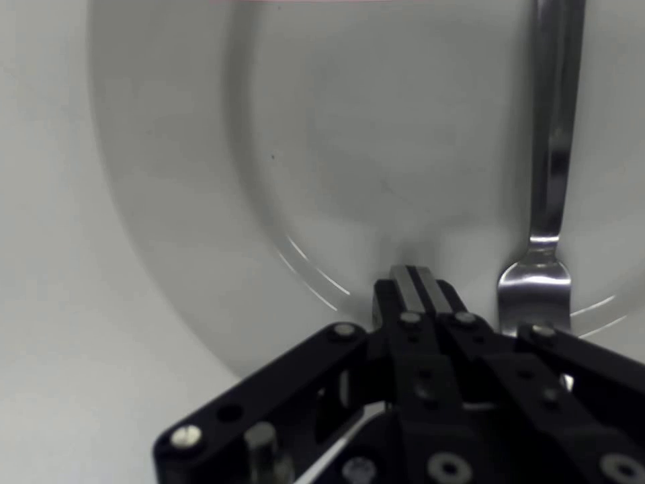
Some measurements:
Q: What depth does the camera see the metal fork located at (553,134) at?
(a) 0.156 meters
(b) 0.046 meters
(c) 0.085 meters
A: a
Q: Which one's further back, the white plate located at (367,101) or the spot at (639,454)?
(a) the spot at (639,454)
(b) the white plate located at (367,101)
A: b
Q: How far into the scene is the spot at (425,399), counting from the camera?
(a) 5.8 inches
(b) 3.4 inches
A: b
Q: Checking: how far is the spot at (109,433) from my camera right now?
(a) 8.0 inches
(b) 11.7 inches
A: a
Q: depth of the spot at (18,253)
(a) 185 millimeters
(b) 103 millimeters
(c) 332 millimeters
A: a
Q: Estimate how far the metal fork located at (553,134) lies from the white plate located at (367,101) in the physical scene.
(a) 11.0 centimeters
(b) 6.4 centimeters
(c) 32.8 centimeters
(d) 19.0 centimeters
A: b
